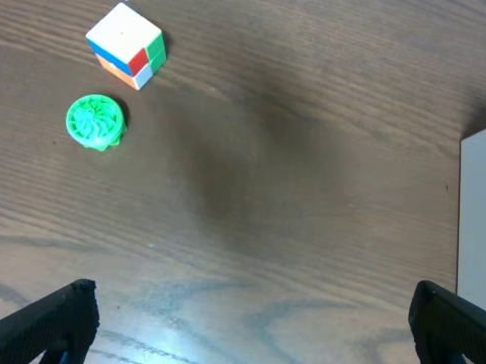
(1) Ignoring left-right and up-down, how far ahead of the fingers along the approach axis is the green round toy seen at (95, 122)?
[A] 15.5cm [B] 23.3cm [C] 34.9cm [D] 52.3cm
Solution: B
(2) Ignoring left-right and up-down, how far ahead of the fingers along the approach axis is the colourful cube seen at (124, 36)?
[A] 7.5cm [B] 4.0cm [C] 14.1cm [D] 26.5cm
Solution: D
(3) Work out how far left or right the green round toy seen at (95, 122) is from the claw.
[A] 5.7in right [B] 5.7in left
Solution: B
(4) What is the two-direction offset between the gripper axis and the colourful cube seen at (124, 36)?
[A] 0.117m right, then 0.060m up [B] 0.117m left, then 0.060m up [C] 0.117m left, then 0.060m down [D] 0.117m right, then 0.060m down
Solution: B
